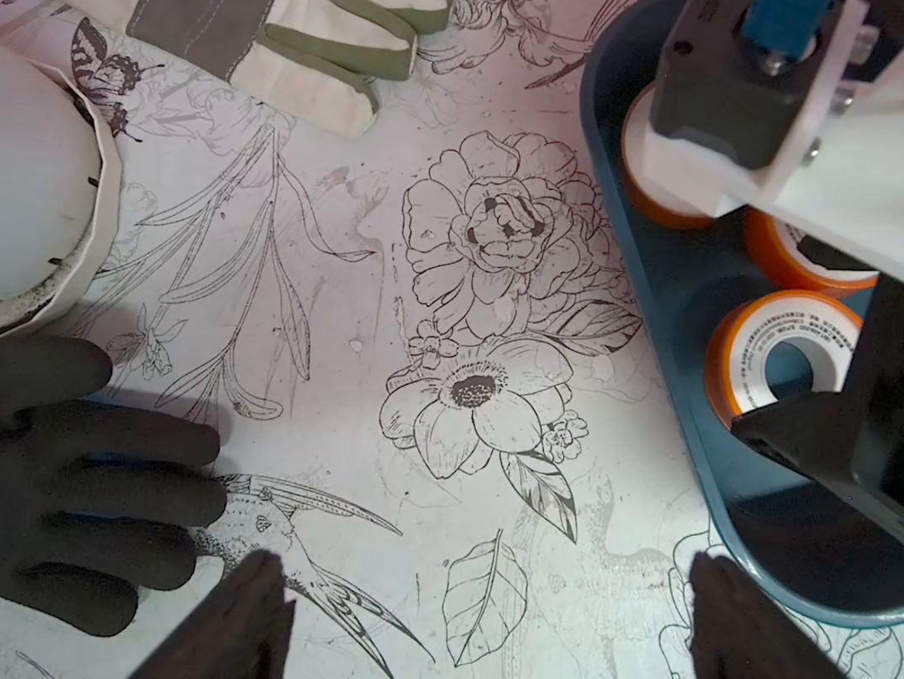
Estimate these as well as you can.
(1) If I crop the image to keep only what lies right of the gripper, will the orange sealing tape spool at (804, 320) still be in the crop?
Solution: Yes.
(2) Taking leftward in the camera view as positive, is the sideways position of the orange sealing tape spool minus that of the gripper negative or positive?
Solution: Negative.
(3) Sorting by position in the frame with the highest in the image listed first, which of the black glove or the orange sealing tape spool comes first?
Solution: The orange sealing tape spool.
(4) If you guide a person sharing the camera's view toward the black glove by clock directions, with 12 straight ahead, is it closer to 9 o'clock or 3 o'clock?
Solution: 9 o'clock.
